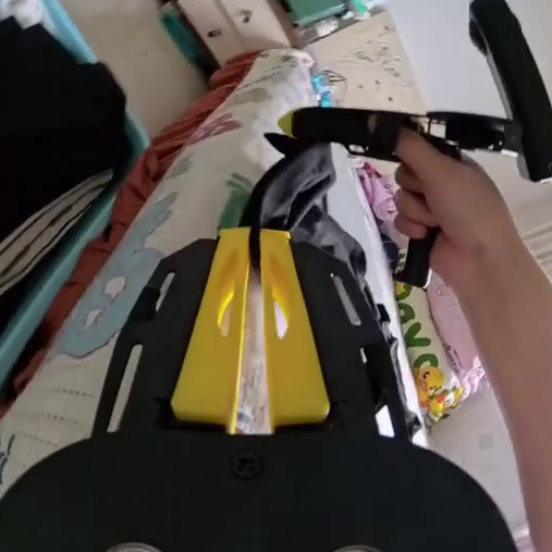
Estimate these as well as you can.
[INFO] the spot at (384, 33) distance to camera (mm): 1558
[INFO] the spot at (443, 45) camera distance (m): 1.575
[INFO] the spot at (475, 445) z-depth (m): 1.644
